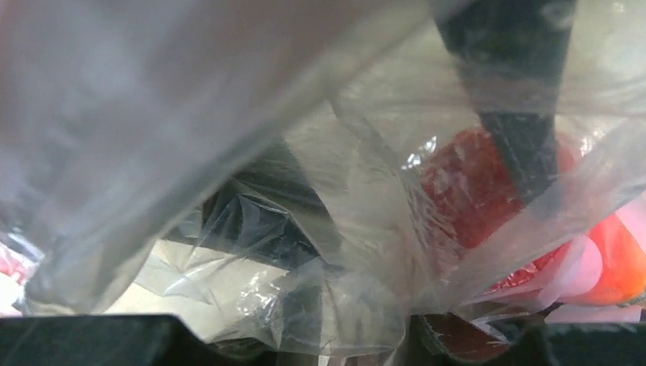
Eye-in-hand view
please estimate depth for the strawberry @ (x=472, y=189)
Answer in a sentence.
The depth of the strawberry @ (x=472, y=189) is 112 mm.
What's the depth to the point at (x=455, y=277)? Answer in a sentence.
The camera is separated from the point at (x=455, y=277) by 116 mm.
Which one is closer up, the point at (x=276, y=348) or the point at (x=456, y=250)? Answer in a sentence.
Of the point at (x=276, y=348) and the point at (x=456, y=250), the lower depth value goes to the point at (x=276, y=348).
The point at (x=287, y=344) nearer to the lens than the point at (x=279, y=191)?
yes
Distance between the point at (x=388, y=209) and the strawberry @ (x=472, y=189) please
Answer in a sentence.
The distance of the point at (x=388, y=209) from the strawberry @ (x=472, y=189) is about 24 mm.
